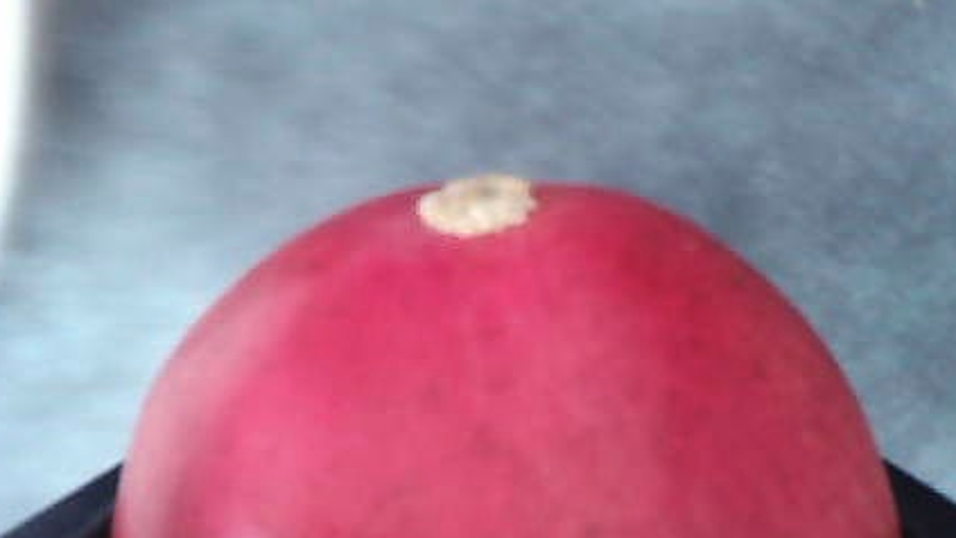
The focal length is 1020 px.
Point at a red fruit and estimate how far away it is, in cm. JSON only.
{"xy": [505, 487], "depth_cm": 7.4}
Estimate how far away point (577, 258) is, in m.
0.09
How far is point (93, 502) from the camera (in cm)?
10.6
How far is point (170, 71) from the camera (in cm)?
15.8
